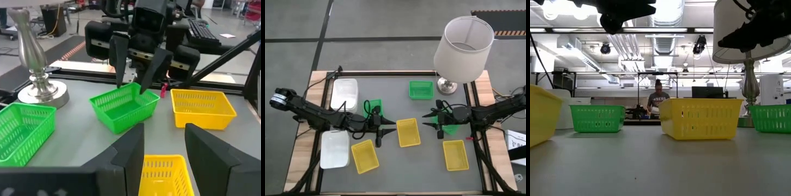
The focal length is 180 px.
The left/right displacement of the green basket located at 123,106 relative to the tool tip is 3.4 inches to the left.
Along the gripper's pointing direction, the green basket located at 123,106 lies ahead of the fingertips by 15.1 inches.
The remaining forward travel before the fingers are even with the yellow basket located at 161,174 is 6.1 inches.
